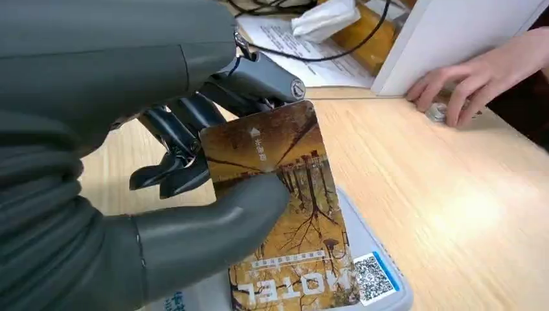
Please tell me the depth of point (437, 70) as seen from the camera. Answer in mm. 392
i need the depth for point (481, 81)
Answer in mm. 373
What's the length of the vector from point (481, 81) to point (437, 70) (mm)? 56
